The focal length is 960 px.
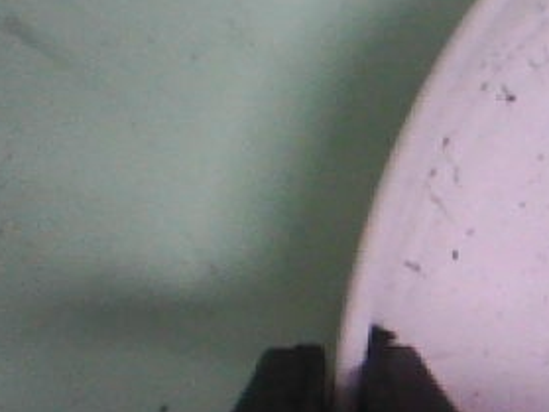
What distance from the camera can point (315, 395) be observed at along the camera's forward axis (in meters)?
0.109

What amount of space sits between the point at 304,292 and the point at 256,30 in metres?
0.042

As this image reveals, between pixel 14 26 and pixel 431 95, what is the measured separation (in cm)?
5.9

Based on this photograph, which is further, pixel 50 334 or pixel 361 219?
pixel 361 219

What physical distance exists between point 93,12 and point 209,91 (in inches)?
0.79

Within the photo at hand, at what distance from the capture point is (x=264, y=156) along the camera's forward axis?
0.486 feet

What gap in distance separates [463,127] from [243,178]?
0.036 m

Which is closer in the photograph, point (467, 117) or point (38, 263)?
point (38, 263)

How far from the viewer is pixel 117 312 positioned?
0.134m

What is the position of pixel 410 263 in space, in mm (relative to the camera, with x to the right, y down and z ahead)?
(20, 9, 144)

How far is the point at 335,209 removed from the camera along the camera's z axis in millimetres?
152

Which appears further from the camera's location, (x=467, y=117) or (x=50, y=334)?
(x=467, y=117)

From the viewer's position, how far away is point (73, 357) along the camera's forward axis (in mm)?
131

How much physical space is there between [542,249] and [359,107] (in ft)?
0.125

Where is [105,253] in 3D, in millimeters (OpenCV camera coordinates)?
(-23, 6, 135)

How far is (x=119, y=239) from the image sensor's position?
0.446 ft

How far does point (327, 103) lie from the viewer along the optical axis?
0.155 metres

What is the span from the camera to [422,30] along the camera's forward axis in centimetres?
16.6

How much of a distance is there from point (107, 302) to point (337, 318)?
36 millimetres

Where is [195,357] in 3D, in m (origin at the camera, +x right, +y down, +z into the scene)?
(-0.011, 0.021, 0.138)

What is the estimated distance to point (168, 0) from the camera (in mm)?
146
